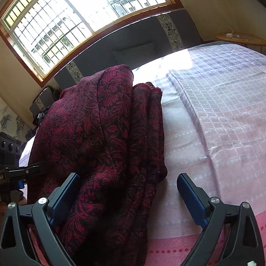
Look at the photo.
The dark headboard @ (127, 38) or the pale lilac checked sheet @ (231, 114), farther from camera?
The dark headboard

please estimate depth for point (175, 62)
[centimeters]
31.0 centimetres

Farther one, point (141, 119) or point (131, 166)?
Point (141, 119)

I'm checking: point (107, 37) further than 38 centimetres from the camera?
Yes

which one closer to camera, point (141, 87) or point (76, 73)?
Point (141, 87)

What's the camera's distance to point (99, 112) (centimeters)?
13.1 centimetres

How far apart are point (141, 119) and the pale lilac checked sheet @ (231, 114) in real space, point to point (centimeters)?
12.3 centimetres

